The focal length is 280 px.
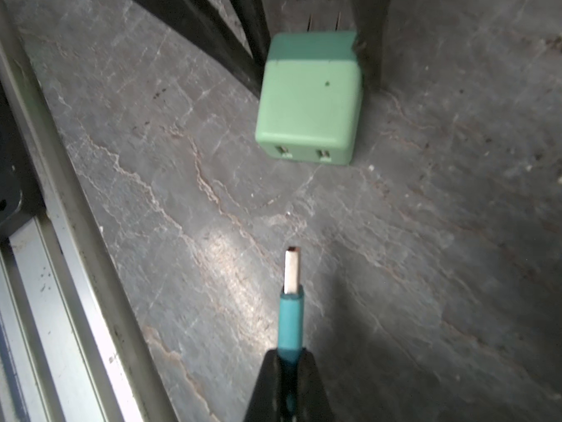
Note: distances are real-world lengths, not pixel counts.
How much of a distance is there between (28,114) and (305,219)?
0.642 feet

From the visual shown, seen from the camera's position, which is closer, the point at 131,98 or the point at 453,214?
the point at 453,214

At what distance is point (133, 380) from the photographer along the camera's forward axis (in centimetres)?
14.1

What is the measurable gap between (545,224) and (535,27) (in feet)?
0.264

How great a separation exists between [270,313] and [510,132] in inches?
4.93

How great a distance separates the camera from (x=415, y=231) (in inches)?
4.57

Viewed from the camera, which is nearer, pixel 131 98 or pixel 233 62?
pixel 233 62

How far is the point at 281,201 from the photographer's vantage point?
0.437 feet

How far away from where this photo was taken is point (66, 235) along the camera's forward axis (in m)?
0.164

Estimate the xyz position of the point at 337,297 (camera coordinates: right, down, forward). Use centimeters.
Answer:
(2.4, 3.4, 12.0)

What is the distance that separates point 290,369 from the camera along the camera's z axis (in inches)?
3.34

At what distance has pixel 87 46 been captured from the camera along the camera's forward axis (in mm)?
183

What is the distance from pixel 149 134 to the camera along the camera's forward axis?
0.159 metres

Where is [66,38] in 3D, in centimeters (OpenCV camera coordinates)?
(-14.2, -10.7, 18.9)

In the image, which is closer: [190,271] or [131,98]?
[190,271]

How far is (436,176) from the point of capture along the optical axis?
0.384ft

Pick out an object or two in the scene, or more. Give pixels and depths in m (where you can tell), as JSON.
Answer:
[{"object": "teal USB plug", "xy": [292, 300]}, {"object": "aluminium rail", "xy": [49, 213], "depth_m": 0.171}]

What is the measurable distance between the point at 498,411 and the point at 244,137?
0.487 ft
